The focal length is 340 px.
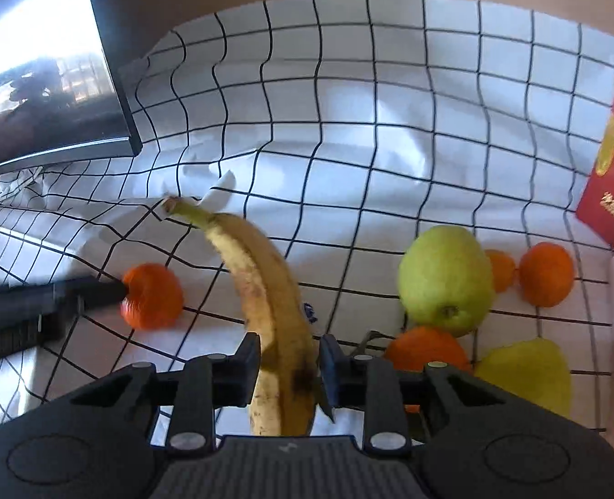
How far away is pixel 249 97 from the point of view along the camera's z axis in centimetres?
27.9

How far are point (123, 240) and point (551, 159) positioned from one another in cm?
37.2

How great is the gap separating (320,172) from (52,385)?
27.1 cm

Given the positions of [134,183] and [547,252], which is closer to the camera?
[547,252]

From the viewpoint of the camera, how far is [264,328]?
124mm

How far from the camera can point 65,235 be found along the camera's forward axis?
250 millimetres

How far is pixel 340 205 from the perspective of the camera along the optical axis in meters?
0.27

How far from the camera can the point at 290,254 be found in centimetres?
26.0

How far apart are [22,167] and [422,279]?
463 mm

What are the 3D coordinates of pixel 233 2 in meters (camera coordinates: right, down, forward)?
(-0.065, -0.235, 0.255)

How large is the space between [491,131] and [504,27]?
3.73 inches

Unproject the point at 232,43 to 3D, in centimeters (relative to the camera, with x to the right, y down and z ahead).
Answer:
(-7.1, -20.3, 28.5)

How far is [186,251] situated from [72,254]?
101 millimetres

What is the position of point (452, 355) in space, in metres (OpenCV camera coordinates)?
(0.070, 0.050, 0.146)

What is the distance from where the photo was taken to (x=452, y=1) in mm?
202

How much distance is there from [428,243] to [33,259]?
1.098 feet

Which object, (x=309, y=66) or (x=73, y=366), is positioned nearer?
(x=73, y=366)

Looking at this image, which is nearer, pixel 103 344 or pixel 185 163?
pixel 103 344

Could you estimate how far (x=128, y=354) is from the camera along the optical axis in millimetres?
218

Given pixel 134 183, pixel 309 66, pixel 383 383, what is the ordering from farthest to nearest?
pixel 134 183 > pixel 309 66 > pixel 383 383

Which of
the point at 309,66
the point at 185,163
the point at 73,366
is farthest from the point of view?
the point at 185,163

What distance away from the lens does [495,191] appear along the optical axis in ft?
0.79

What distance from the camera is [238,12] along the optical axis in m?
0.26
